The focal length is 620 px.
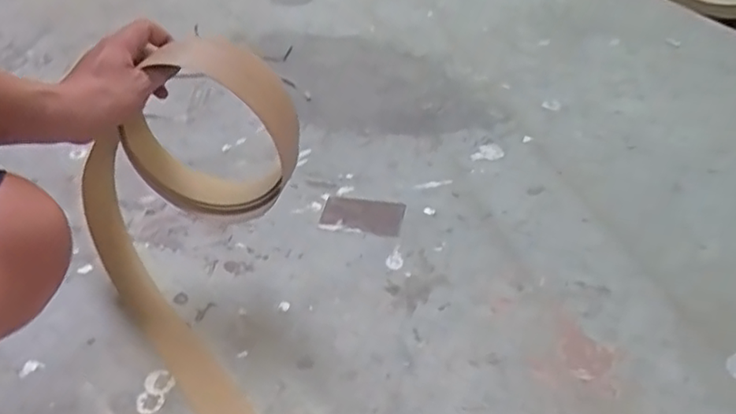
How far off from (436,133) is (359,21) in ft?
1.454

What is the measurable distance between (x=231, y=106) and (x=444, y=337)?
2.029ft

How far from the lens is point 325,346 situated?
72.4 cm

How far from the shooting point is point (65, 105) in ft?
1.712

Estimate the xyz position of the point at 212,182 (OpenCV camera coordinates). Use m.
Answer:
(-0.174, -0.027, 0.693)

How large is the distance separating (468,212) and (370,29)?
0.628 meters

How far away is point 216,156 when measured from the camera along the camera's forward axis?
3.461 ft

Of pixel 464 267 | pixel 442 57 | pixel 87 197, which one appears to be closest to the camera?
pixel 87 197

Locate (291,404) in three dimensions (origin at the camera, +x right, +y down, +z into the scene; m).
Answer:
(-0.082, 0.212, 0.665)

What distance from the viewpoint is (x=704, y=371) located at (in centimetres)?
68.9

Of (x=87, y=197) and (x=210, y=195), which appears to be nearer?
(x=210, y=195)

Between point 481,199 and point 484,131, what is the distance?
16.3 cm

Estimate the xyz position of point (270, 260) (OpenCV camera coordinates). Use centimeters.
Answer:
(-13.2, 7.3, 84.3)

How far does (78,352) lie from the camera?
2.357 ft

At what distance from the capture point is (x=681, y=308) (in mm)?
761

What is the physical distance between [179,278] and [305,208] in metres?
0.222

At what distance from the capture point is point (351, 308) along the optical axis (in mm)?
768

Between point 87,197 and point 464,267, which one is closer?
point 87,197

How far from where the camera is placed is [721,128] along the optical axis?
1043mm

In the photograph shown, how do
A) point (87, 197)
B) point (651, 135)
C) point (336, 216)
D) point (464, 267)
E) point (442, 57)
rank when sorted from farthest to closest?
1. point (442, 57)
2. point (651, 135)
3. point (336, 216)
4. point (464, 267)
5. point (87, 197)

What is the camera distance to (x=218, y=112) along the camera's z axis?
1.126 meters

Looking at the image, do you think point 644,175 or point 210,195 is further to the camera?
point 644,175

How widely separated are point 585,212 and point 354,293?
0.349 m
